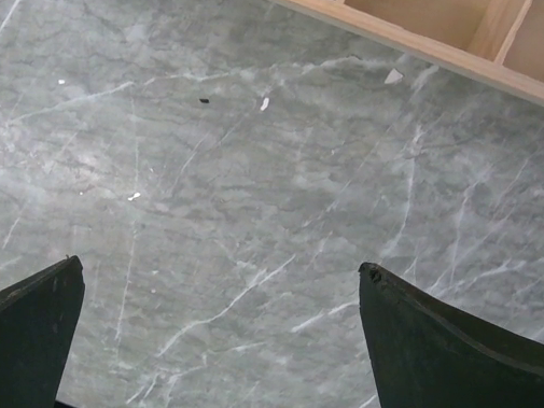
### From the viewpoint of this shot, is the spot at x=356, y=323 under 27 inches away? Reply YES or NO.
YES

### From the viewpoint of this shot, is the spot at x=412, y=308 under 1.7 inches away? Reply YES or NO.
NO

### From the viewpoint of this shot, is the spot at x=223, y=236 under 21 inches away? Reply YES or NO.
YES

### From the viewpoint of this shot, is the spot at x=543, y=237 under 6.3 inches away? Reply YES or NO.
NO

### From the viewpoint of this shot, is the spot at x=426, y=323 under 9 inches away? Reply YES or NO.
YES

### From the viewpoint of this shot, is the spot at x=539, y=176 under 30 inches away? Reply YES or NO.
YES

